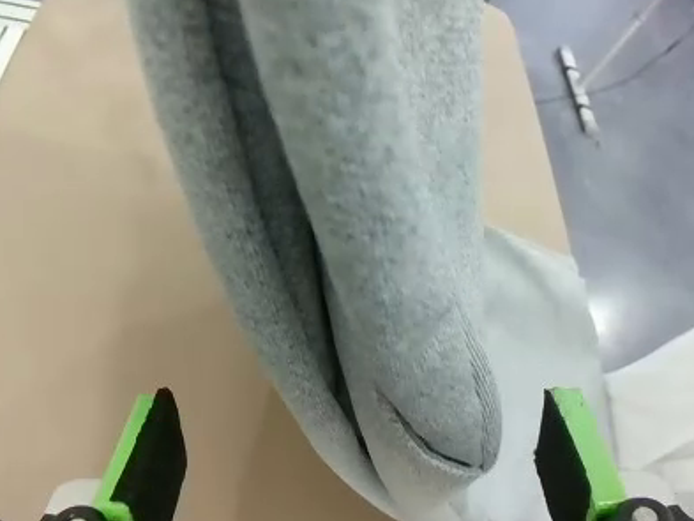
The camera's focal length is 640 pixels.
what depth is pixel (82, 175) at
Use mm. 499 mm from the camera.
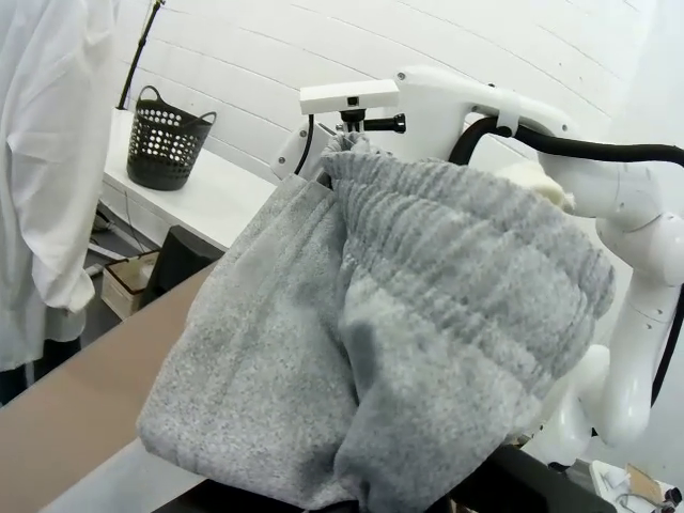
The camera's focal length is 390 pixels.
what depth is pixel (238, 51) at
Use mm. 1630 mm from the camera.
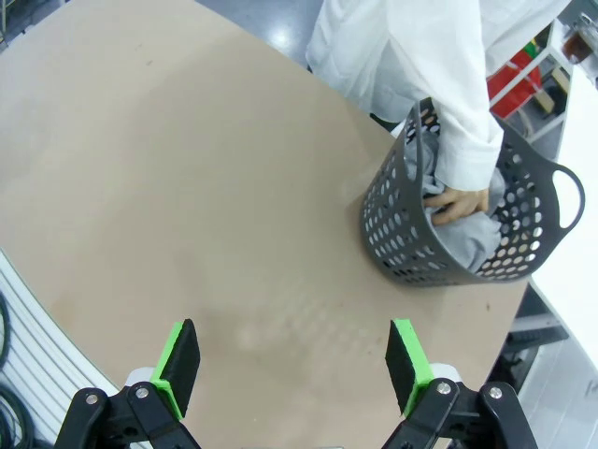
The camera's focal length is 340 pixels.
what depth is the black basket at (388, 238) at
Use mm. 418 mm from the camera.
